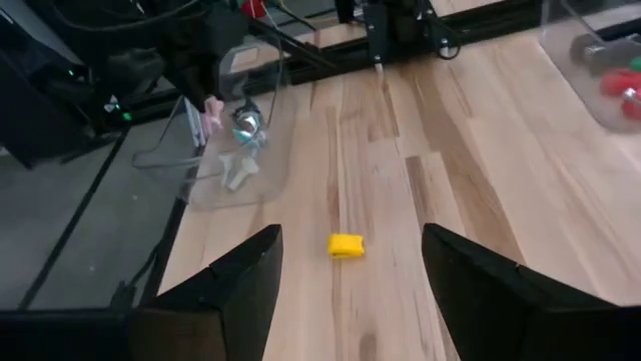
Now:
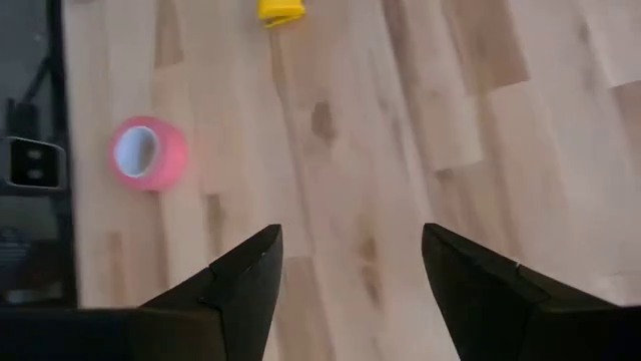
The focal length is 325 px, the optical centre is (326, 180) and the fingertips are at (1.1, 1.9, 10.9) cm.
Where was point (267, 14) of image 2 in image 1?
[334, 250]
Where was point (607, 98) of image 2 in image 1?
out of view
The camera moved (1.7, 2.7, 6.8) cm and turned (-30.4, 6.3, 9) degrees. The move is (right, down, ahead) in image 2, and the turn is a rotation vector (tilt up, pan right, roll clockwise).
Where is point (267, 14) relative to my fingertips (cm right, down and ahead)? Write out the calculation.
In image 1: (334, 250)
Lens distortion: small
Without the rotation = (334, 250) rotated by (30.4, -6.3, -9) degrees = (294, 74)
Disparity in y = 74 - 14 = 60 px
Pixels from centre = 74 - 180 = -106 px
Depth = (focal length × move down - pixels from centre × move ahead) / disparity = (325 × 2.7 - (-106) × 6.8) / 60 = (877.5 - (-720.8)) / 60 = 1598.3 / 60 = 26.6 cm
Right of the camera ≈ -4.8 cm
Down from the camera ≈ -13.7 cm
Offset = (right, down, depth) - fingertips = (-4.8, -13.7, 26.6) - (1.1, 1.9, 10.9) = (-5.9, -15.6, 15.7) cm
Between the fingers? no
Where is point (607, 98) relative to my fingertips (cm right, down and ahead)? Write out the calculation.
In image 1: out of view, so can't triangulate
Depth ≈ 21.6 cm
Right of the camera ≈ 19.0 cm
Down from the camera ≈ -5.5 cm
Offset = (right, down, depth) - fingertips = (19.0, -5.5, 21.6) - (1.1, 1.9, 10.9) = (17.9, -7.4, 10.7) cm
Between the fingers? no
